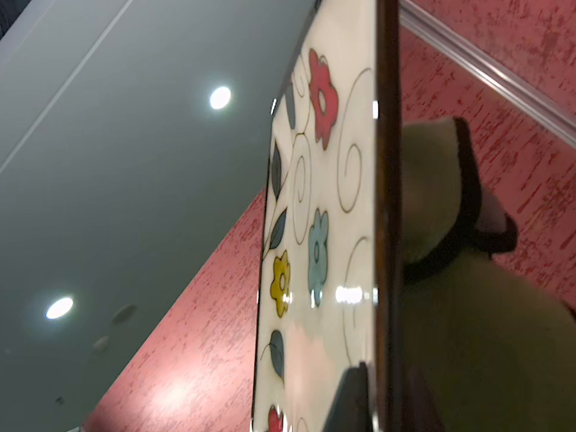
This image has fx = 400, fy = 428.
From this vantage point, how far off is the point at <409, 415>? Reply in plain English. Maybe 78mm.
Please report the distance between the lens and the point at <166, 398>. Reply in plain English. Maybe 896mm.
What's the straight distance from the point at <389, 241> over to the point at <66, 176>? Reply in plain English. Straight line: 2150mm.
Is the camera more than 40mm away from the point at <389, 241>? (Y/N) Y
